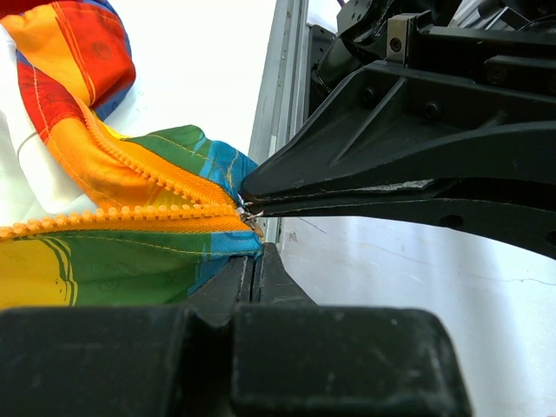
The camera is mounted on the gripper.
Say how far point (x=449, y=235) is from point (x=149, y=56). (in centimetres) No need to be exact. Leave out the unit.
38

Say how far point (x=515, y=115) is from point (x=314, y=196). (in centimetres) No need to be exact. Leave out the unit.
7

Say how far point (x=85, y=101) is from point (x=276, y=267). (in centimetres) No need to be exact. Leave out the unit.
21

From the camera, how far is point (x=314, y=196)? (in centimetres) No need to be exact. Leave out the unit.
13

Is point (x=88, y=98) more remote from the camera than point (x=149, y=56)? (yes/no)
no

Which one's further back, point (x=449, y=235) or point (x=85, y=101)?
point (x=449, y=235)

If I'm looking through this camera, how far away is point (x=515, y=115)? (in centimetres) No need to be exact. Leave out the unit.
11

